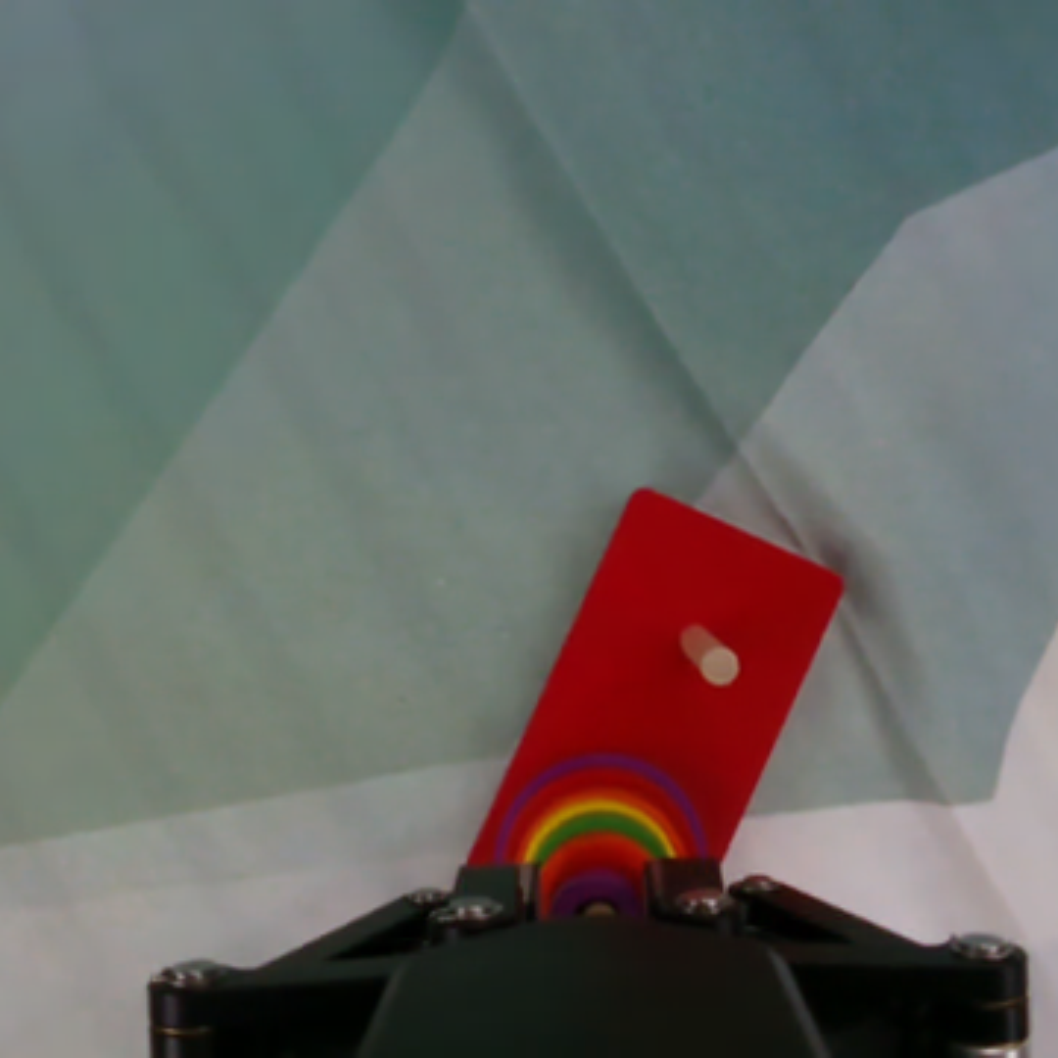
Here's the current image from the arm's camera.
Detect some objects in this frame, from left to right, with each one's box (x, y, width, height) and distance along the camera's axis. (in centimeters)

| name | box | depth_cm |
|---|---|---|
| red rectangular board | [470, 491, 373, 373] | 33.4 |
| white cylindrical peg | [679, 626, 62, 62] | 27.5 |

